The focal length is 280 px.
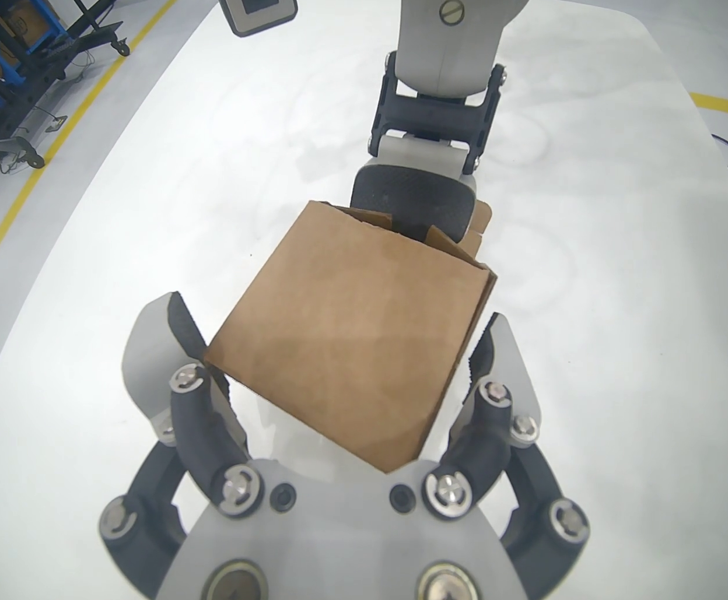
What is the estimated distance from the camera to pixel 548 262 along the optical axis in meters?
0.196

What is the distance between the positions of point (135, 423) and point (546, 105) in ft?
1.367

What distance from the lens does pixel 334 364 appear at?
0.305 ft

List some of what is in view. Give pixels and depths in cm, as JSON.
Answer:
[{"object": "carton", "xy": [350, 339], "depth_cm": 9.6}]

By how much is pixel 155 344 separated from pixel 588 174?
30.6 cm

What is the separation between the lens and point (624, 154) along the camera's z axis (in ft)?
0.763

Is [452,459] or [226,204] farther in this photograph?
[226,204]

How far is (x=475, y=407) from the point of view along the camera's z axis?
82 millimetres

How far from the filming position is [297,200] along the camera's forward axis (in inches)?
8.76

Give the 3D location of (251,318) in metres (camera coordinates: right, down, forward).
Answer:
(-0.042, 0.007, 0.101)

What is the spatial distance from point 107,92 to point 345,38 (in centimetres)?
202.2

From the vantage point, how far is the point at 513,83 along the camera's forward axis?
26.8 cm

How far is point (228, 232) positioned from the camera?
213 mm

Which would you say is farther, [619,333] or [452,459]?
[619,333]

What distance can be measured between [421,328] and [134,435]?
18.8 cm

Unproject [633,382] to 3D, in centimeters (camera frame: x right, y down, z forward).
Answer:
(16.1, 4.9, 16.6)

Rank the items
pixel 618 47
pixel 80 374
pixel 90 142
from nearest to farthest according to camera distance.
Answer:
pixel 80 374 < pixel 618 47 < pixel 90 142

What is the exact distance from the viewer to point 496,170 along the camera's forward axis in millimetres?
228
